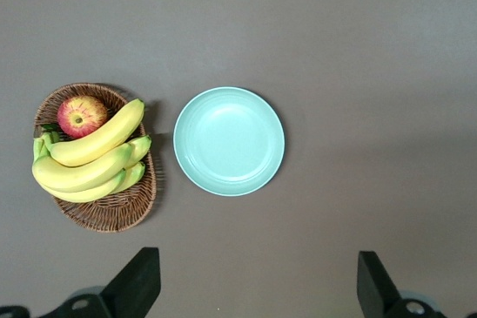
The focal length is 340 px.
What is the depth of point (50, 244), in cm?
68.1
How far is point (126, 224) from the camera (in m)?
0.631
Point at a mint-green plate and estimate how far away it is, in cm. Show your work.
Pixel: (228, 134)
Edge pixels: (173, 141), (284, 141)
Span in the image = 284 - 173 = 111 px
Physical span ≈ 19.8 cm
Depth = focal length × physical span / span in the image = 340 × 19.8 / 111 = 60.6 cm
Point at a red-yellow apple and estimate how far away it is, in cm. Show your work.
Pixel: (81, 114)
Edge pixels: (73, 97), (90, 132)
Span in the image = √((90 - 73)² + (132 - 97)²) = 39 px
Physical span ≈ 6.4 cm
Depth = focal length × physical span / span in the image = 340 × 6.4 / 39 = 55.8 cm
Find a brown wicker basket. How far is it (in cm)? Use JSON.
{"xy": [114, 213], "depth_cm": 64.6}
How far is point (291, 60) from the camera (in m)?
0.592
